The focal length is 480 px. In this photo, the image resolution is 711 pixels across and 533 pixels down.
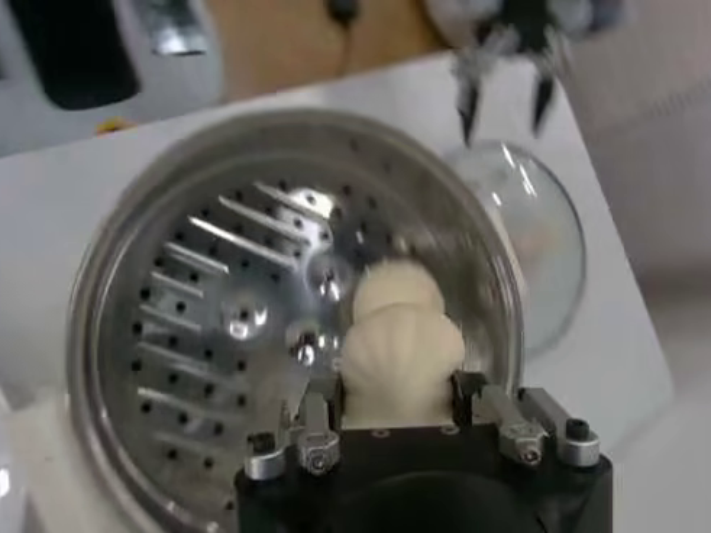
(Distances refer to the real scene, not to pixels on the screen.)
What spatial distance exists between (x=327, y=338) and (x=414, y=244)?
11.1 cm

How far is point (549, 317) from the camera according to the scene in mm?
628

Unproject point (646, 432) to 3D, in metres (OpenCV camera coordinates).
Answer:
(0.419, 0.238, 0.661)

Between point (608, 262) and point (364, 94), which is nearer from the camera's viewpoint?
point (364, 94)

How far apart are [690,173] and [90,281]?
3.485 feet

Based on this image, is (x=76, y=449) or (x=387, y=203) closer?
(x=76, y=449)

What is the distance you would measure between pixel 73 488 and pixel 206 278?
0.149 metres

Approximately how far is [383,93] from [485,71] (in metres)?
0.187

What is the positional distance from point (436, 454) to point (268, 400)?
0.229 meters

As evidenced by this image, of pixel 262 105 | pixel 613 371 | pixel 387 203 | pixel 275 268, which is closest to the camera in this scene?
pixel 275 268

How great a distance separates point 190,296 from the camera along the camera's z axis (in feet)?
1.121

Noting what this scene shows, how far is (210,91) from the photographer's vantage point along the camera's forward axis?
105.0 centimetres

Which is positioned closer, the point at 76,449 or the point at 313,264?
the point at 76,449

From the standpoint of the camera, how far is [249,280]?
35.9 cm

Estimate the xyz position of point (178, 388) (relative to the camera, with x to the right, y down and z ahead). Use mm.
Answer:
(-122, 84, 331)

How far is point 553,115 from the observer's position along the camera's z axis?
0.686 meters

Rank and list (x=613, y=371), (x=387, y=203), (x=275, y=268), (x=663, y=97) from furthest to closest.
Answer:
(x=663, y=97), (x=613, y=371), (x=387, y=203), (x=275, y=268)

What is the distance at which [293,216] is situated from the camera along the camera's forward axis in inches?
14.88

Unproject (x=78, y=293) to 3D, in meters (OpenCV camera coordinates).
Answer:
(-0.146, 0.014, 0.257)

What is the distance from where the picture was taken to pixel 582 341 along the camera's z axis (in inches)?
25.68

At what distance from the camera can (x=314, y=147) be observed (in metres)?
0.369

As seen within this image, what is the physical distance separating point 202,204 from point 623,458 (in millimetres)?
628

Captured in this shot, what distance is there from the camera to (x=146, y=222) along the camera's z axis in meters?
0.330
